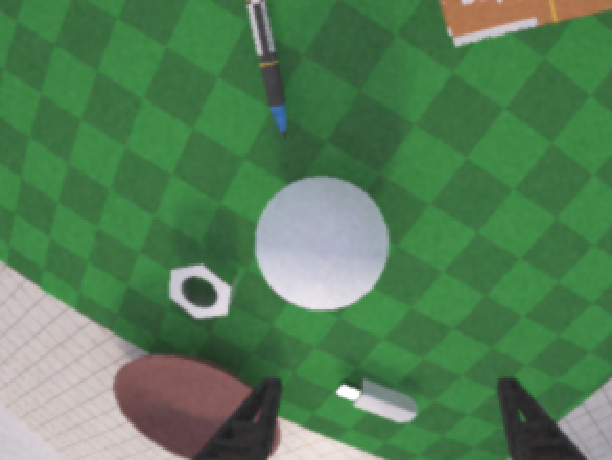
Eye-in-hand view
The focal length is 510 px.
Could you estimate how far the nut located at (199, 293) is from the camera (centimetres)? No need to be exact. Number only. 27
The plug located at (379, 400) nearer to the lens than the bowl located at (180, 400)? Yes.
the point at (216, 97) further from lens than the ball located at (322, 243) Yes.
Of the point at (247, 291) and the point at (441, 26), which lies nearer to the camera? point at (441, 26)
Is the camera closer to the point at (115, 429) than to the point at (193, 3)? No.
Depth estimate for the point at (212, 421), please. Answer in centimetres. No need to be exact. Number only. 34
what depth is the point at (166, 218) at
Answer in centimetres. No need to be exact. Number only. 26
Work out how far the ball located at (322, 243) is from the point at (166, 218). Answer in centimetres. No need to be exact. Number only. 11
